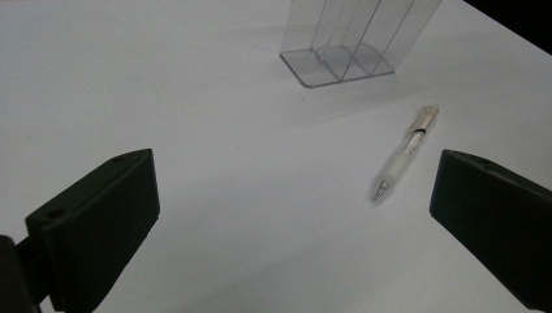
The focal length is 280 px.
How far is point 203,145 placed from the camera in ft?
0.653

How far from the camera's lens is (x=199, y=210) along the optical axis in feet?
0.555

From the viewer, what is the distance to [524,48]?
1.494 ft

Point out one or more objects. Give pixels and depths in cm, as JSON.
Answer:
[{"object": "pen", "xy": [405, 153], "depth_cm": 23.4}, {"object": "organizer", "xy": [352, 39], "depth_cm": 24.7}]

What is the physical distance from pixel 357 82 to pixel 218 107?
0.149 meters

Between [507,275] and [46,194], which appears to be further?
[46,194]

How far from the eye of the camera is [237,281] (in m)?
0.149

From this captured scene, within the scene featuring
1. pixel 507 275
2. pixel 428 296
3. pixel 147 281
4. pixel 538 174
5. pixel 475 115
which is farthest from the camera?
pixel 475 115

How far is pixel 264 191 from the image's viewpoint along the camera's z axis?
0.613 ft

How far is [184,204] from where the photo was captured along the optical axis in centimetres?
16.9

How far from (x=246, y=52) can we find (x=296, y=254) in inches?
7.91

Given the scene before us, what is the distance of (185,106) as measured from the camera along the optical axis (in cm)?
21.8

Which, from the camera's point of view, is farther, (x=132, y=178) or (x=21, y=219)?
(x=21, y=219)

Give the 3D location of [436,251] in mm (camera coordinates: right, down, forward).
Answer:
(108, 63, 186)

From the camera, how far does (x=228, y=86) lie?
243mm

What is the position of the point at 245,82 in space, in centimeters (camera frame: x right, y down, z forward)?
(-2.6, -6.5, 25.1)

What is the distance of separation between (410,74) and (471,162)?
27.9 cm

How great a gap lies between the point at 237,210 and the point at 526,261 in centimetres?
13.6
